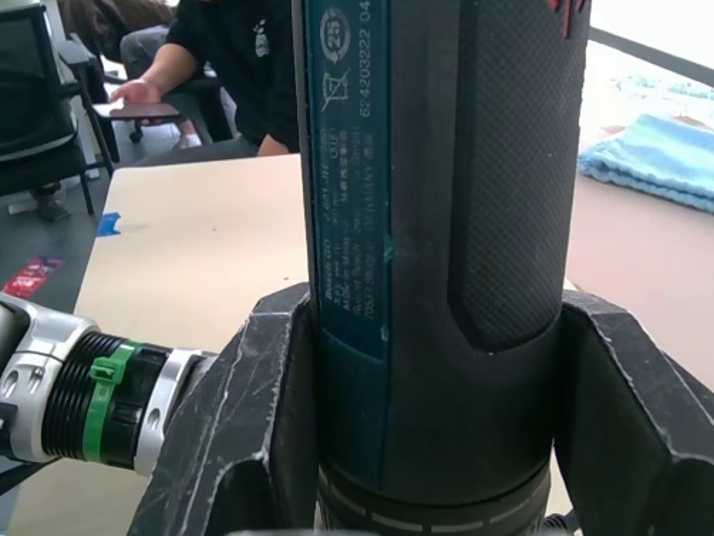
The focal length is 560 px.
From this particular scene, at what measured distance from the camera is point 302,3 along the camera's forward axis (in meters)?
0.064

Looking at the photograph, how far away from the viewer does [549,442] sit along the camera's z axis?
3.24 inches

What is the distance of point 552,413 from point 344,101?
0.173 feet

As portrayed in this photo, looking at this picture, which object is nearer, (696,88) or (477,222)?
(477,222)

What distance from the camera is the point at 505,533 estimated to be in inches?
3.20

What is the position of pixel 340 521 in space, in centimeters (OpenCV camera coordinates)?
(-0.2, 3.7, 8.6)

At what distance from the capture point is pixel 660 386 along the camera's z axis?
0.205ft

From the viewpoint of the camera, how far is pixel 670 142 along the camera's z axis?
64.7 centimetres

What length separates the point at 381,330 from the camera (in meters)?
0.070

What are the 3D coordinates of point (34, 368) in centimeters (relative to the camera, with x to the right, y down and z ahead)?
(-13.3, 4.1, 24.2)

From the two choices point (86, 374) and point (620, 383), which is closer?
point (620, 383)

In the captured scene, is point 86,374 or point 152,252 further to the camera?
point 152,252

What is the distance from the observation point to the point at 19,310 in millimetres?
260

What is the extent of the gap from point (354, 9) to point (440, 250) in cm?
2.8

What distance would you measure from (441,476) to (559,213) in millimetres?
38

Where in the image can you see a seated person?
[219,13]

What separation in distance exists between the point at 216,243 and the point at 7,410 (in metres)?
0.288

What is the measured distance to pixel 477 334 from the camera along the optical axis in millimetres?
69
